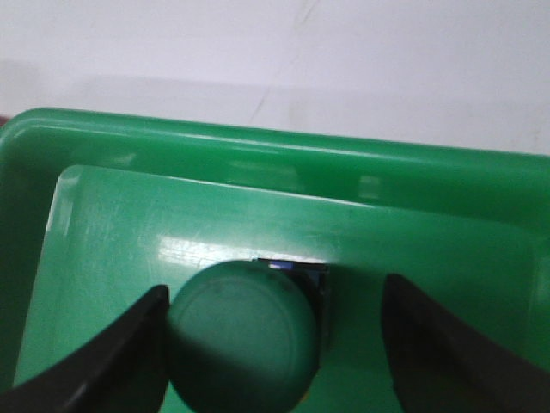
- Please report the left/right offset of the green button @ (241, 348) from the gripper. Measure in centimetres.
- left by 1.0 centimetres
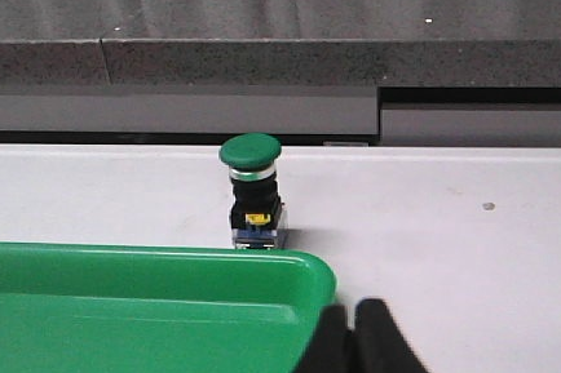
- Please report the left/right offset of the green button @ (246, 152) from the gripper. Measure in centimetres.
- left by 6.7 centimetres
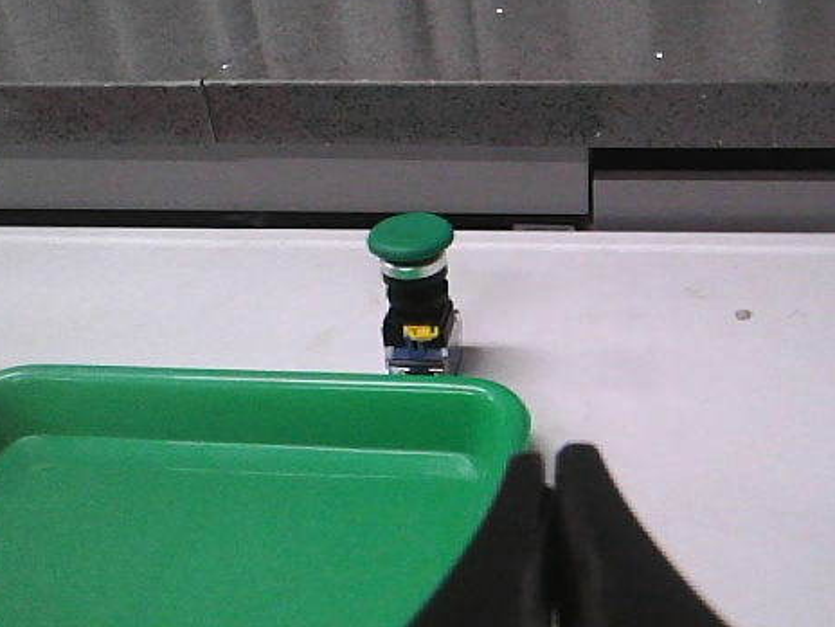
- Please report the left/right offset of the green button @ (409, 240) from the gripper. Measure in centimetres.
- left by 6.4 centimetres
